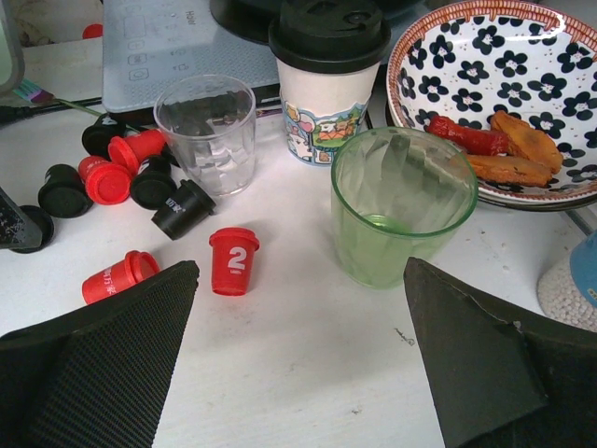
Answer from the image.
Q: Along its longest axis, how long is the black side-lying capsule at (181, 211)?
A: around 4.3 cm
Q: Width of the black side-lying capsule at (181, 211) please.
A: around 2.8 cm
Q: What's the camera depth reading for the red side-lying capsule at (119, 276)?
A: around 23.9 cm
Q: Looking at this photo, what's the depth of the black side-lying capsule at (181, 211)?
A: around 27.7 cm
